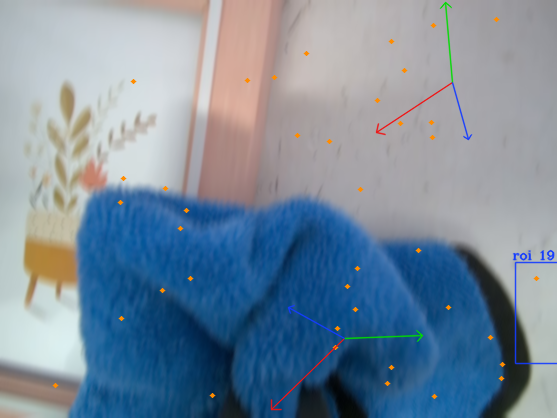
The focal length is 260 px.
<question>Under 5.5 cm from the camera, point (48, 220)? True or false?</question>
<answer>False.</answer>
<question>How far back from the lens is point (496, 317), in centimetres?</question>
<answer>Approximately 10.7 cm.</answer>
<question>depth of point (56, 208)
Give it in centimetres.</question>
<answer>Looks like 11.4 cm.</answer>
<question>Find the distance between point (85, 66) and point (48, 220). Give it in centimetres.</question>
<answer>roughly 6.4 cm</answer>
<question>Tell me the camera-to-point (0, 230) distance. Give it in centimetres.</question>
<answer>11.7 cm, roughly.</answer>
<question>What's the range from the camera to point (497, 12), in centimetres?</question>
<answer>9.7 cm, roughly.</answer>
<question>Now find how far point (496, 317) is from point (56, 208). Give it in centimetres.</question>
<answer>I get 18.9 cm.</answer>
